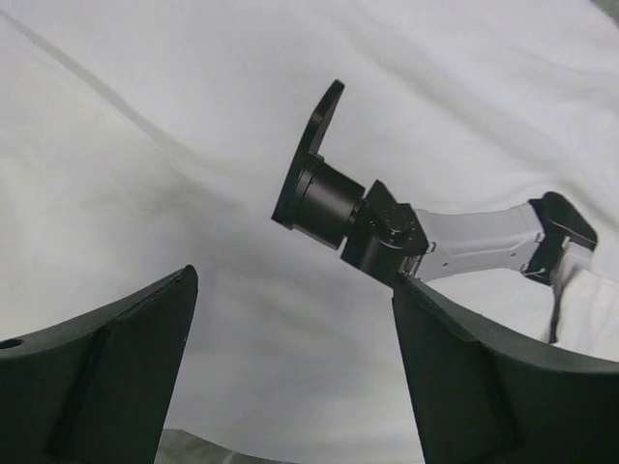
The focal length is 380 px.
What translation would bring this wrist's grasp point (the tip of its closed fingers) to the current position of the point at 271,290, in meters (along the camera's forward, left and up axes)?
(0.051, 0.014, -0.012)

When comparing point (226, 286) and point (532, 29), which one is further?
point (532, 29)

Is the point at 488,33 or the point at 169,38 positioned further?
the point at 488,33

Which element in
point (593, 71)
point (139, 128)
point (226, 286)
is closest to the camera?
point (139, 128)

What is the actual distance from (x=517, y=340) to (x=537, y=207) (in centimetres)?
21.1

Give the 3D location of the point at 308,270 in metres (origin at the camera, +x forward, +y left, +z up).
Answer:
(0.207, 0.000, -0.019)

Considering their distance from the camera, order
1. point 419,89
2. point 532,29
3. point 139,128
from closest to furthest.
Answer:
point 139,128, point 419,89, point 532,29

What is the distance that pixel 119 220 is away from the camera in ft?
0.567

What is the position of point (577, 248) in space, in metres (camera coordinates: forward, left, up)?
(0.277, -0.200, -0.011)

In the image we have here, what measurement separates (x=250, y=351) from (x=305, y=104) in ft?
0.435

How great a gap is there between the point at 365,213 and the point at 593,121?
19.5 cm

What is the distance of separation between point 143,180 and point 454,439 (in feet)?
0.520

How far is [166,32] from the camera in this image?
17.1cm

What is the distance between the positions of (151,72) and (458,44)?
17.5cm

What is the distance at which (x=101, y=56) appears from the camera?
0.164 meters

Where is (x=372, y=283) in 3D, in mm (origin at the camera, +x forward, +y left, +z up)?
(221, -38, -29)

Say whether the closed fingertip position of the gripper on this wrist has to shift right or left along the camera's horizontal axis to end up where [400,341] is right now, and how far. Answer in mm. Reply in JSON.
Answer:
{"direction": "right", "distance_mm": 40}

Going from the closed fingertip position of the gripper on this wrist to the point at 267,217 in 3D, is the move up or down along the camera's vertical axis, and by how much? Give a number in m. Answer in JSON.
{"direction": "up", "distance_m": 0.027}

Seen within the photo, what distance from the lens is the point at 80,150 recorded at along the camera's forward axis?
165 mm

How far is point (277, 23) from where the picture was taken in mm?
187

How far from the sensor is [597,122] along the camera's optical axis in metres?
0.271

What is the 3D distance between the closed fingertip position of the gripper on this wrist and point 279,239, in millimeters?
53

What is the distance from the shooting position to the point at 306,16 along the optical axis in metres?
0.192

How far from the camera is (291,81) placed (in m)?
0.193

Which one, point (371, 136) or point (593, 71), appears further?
point (593, 71)

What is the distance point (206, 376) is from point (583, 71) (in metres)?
0.315

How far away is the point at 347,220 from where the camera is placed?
210 mm
